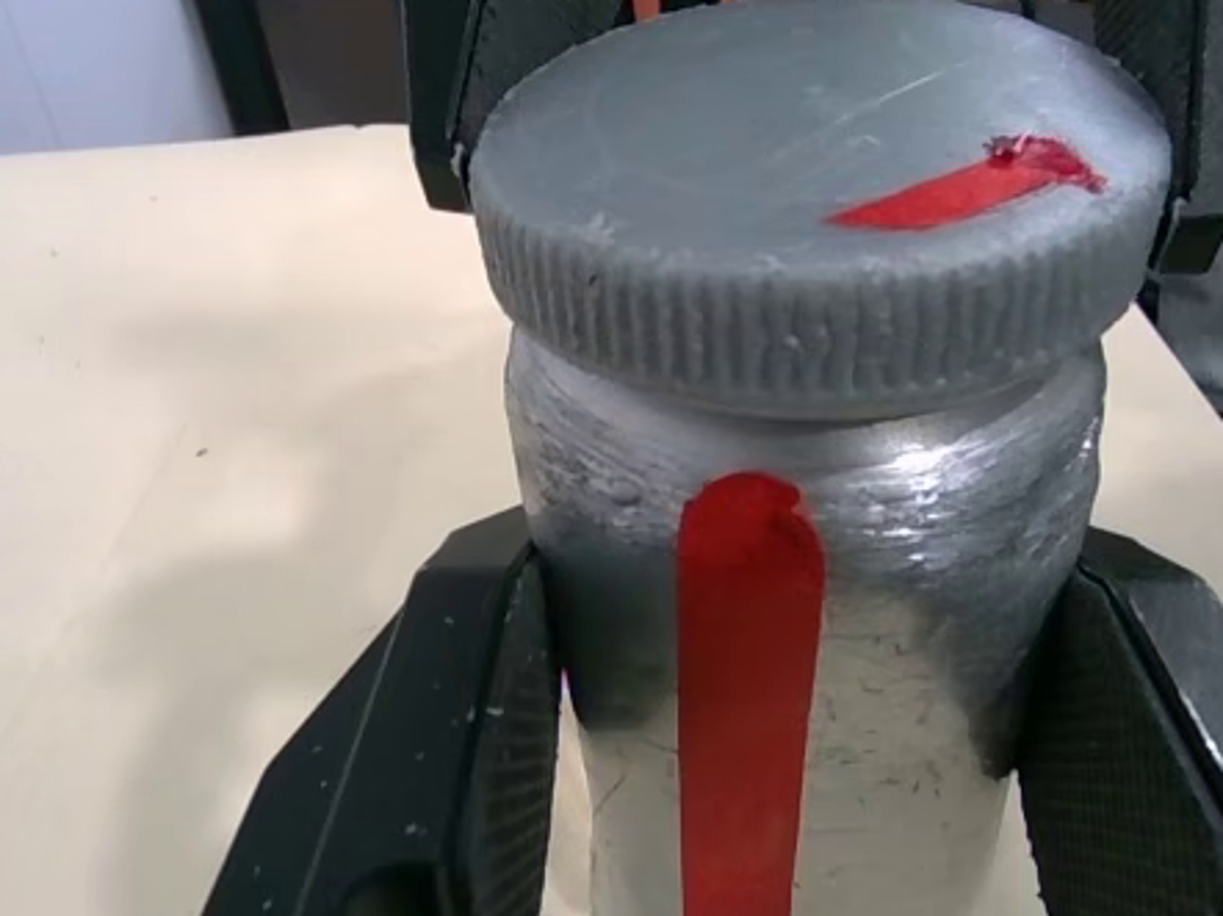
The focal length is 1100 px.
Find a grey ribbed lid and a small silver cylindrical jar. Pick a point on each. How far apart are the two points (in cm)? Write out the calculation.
Grey ribbed lid: at (662, 178), depth: about 6.6 cm
Small silver cylindrical jar: at (817, 247), depth: about 5.9 cm
Offset across the image: about 1.0 cm
Depth offset = 6.6 - 5.9 = 0.7 cm
Total distance = sqrt(offset across the image^2 + depth offset^2) = sqrt(1.0^2 + 0.7^2) = 1.2 cm
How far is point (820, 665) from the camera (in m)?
0.071
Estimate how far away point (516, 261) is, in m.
0.066
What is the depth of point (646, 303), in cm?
6.0
